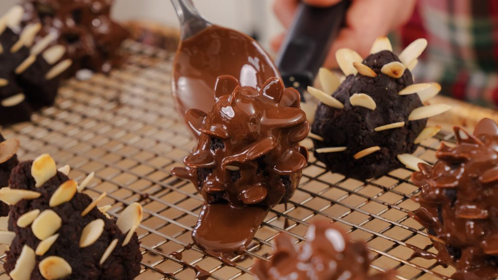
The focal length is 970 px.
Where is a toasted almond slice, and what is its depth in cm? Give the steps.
Position in the image: (428, 112)
Edge pixels: (408, 116), (451, 106)
Span in the image = √((451 - 408)² + (116 - 106)²) = 44 px
Actual span ≈ 1.5 cm
Depth = focal length × actual span / span in the image = 970 × 1.5 / 44 = 33.1 cm
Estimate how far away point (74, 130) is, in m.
0.414
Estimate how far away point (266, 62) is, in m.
0.359
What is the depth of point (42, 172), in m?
0.279
